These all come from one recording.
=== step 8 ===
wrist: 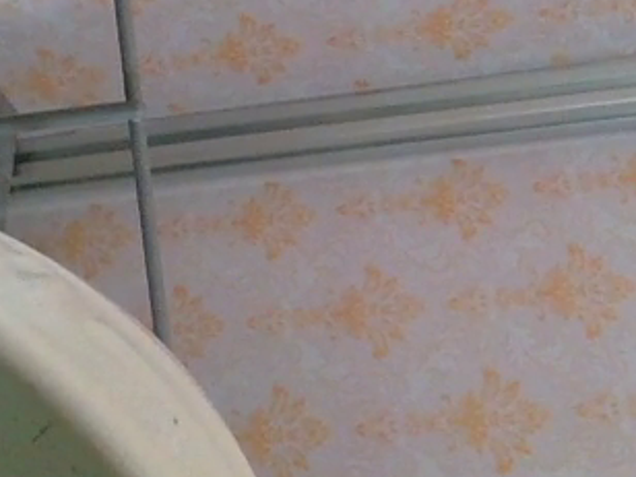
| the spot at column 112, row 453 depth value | 0.061m |
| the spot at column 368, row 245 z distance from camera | 0.515m |
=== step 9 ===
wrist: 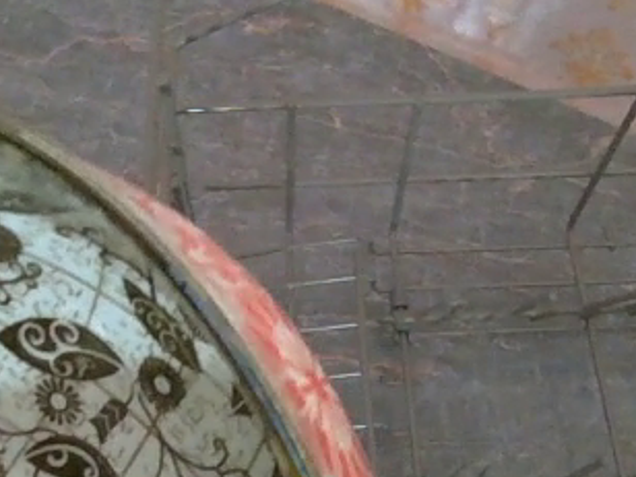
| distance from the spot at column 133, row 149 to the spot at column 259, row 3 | 0.164m |
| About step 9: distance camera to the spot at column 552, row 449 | 0.469m |
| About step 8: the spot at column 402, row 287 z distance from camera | 0.500m |
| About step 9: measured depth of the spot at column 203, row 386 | 0.117m |
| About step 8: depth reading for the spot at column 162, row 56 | 0.494m |
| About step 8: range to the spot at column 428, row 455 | 0.453m |
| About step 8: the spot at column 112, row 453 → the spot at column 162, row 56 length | 0.459m |
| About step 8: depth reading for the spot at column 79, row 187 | 0.553m |
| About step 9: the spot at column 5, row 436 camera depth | 0.129m |
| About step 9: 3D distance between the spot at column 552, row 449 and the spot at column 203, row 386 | 0.397m |
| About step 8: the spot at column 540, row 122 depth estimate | 0.524m |
